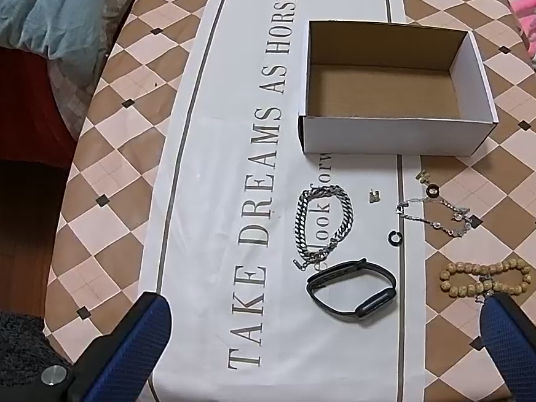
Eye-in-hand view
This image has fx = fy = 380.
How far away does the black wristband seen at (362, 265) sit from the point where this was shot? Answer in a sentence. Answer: It's 33.4 centimetres away.
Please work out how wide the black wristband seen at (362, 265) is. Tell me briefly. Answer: Approximately 7.1 centimetres.
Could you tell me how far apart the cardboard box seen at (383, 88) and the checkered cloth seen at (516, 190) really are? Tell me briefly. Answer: About 18.6 centimetres apart.
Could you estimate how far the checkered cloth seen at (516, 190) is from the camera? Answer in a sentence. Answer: The depth is 36.9 centimetres.
